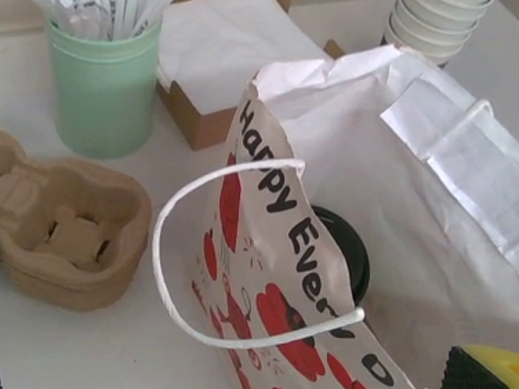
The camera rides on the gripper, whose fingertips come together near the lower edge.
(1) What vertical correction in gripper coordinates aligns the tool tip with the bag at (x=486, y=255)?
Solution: Down by 10.8 centimeters
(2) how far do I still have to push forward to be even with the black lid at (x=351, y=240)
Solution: Roughly 26.6 centimeters
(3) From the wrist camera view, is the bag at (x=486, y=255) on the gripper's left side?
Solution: No
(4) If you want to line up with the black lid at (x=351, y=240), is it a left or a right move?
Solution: Right
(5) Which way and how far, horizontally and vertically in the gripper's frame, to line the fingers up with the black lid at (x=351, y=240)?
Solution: Right by 10.0 centimeters and down by 14.5 centimeters
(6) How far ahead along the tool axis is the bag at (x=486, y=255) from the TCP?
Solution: Roughly 19.3 centimeters
